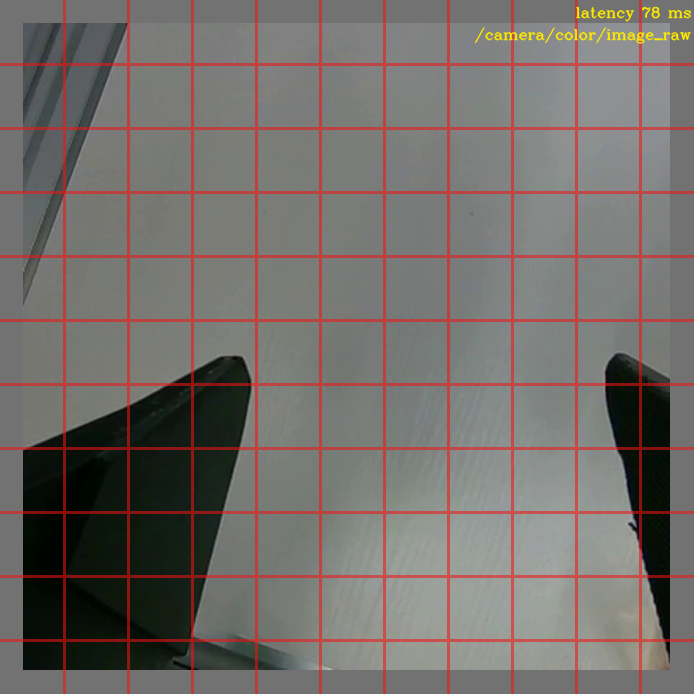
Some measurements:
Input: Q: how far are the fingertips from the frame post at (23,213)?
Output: about 40.4 centimeters
